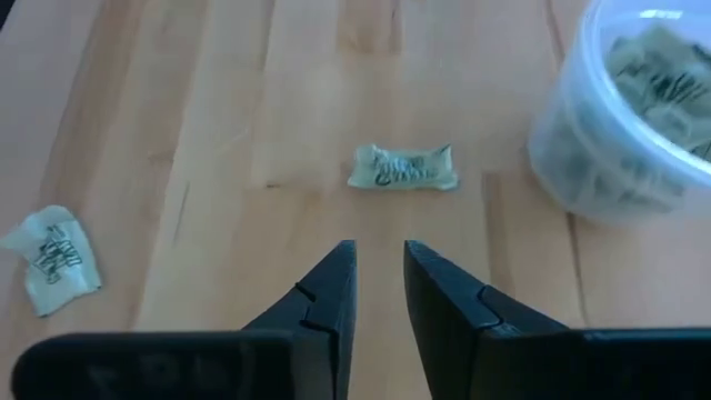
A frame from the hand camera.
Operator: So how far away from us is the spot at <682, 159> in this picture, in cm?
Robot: I'd say 10.9 cm.
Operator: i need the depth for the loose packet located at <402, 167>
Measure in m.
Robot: Around 0.195 m.
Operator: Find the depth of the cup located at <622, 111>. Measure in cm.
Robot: 11.7 cm, roughly.
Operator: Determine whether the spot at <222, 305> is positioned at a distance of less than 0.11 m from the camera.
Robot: no
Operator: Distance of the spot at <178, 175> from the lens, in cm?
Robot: Roughly 20.6 cm from the viewpoint.
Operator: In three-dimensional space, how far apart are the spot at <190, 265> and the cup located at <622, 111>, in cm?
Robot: Around 19.7 cm, point to point.
